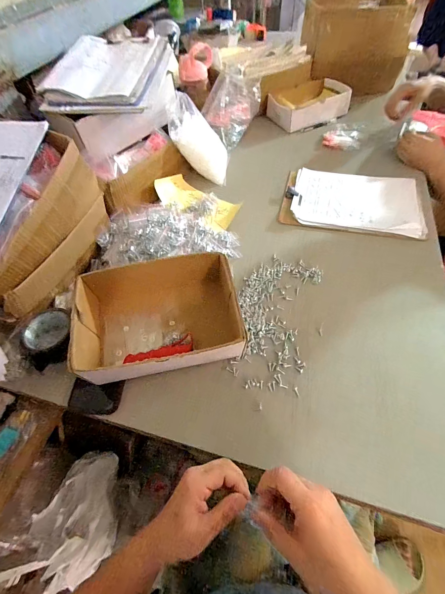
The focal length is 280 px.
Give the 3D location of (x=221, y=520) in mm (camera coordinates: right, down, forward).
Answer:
(-1, 235, 294)

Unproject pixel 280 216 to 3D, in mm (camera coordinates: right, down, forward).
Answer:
(144, -200, 696)

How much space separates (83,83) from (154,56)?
19.7cm

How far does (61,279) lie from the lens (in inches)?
22.13

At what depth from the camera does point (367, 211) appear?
0.672 meters

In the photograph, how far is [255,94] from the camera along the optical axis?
0.891 metres

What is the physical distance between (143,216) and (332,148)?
631 millimetres

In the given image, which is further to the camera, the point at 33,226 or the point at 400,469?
the point at 33,226

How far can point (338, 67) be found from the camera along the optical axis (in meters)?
1.041

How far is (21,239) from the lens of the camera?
1.470 feet

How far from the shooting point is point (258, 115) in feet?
3.417

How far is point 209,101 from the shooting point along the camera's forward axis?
0.873 meters

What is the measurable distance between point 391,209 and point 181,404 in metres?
0.640

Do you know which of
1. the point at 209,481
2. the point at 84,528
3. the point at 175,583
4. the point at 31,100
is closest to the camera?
the point at 209,481

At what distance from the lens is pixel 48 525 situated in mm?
606

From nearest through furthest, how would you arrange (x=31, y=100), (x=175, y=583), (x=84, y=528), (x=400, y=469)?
(x=400, y=469)
(x=175, y=583)
(x=84, y=528)
(x=31, y=100)

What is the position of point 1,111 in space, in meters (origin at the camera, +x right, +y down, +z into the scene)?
(-0.527, -0.441, 0.665)

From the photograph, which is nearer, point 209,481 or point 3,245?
point 209,481

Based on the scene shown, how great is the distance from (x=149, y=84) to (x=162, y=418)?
27.99 inches

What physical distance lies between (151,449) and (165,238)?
53.6 centimetres

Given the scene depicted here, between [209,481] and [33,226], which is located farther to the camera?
[33,226]

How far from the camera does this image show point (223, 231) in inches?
25.76

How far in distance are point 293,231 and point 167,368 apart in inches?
16.81
